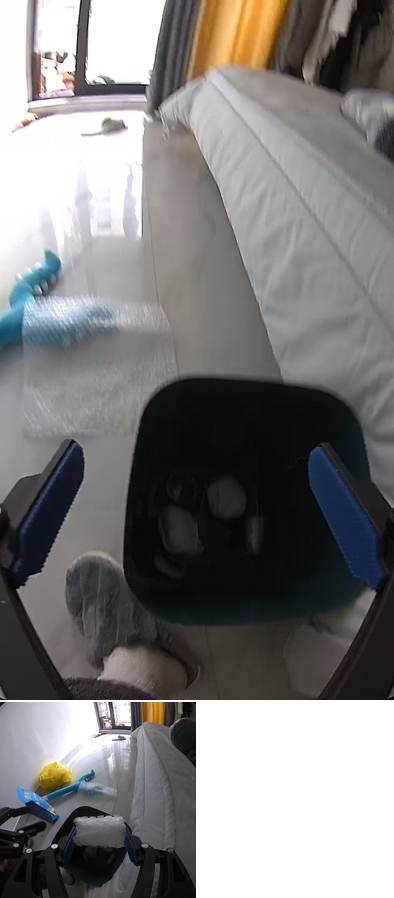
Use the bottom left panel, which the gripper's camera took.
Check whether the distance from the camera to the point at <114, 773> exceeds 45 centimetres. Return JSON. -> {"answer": true}
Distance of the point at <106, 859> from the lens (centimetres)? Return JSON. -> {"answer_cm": 42.4}
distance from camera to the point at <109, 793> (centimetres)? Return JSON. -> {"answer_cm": 67.8}
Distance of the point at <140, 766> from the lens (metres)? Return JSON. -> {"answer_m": 0.311}
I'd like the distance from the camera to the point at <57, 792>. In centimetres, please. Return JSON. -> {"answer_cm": 71.8}
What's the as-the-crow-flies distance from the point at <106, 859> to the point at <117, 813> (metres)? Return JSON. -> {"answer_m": 0.298}
